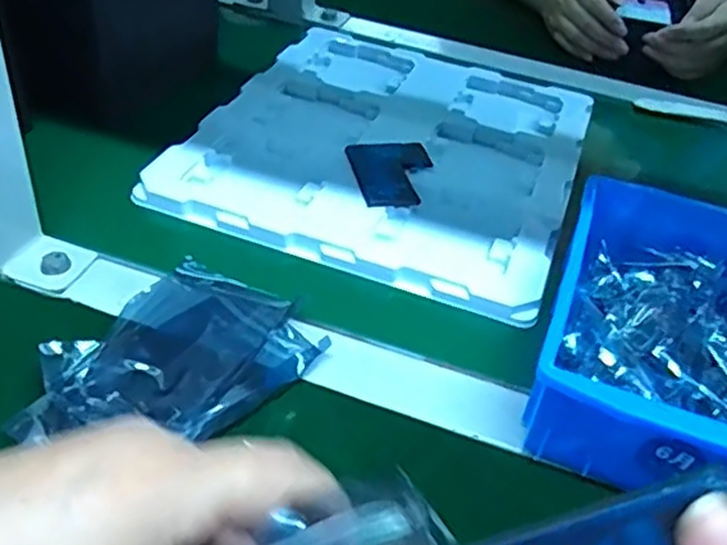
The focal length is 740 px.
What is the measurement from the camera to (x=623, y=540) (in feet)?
0.64

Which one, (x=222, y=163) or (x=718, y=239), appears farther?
(x=222, y=163)

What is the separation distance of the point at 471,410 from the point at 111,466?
24.2 cm

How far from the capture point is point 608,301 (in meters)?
0.41

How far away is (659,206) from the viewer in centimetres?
46.7

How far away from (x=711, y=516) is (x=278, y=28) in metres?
0.70

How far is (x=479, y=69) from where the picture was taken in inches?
27.98

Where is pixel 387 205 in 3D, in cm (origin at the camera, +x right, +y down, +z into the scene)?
(1.6, -4.7, 51.6)

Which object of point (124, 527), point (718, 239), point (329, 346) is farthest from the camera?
point (718, 239)

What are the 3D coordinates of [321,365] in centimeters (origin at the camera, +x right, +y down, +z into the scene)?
(-2.3, 5.0, 40.2)

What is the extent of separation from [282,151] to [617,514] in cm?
43.0

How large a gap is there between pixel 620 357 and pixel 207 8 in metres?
0.46

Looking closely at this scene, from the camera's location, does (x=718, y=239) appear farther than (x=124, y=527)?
Yes

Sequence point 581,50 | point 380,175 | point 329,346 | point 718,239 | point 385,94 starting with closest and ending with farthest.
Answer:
point 329,346 < point 718,239 < point 380,175 < point 385,94 < point 581,50

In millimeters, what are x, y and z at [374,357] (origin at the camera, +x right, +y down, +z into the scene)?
(6, 48, 422)

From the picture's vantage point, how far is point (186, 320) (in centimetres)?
41.0

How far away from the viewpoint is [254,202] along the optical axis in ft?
1.68

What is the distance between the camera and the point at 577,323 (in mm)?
409

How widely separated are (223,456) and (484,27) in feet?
2.99

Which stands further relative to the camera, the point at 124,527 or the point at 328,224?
the point at 328,224

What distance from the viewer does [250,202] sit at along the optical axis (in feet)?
1.69

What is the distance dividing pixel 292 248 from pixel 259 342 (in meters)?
0.10

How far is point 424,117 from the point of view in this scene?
623mm
